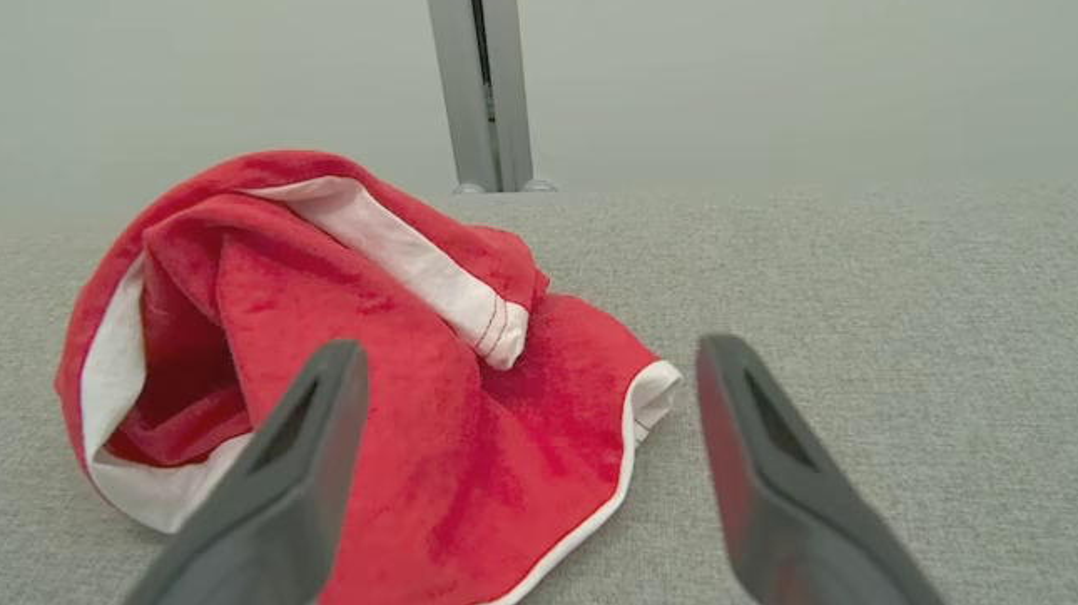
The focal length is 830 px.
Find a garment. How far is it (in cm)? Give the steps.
Position in the image: (281, 254)
Edge pixels: (112, 248), (586, 535)
Size in the image = √((586 - 112)² + (535 - 248)²) = 554 px
Physical size ≈ 16.4 cm
Depth = focal length × physical size / size in the image = 830 × 16.4 / 554 = 24.6 cm
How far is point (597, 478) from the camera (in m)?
0.255
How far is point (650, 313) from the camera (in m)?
0.345
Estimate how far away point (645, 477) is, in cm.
26.7
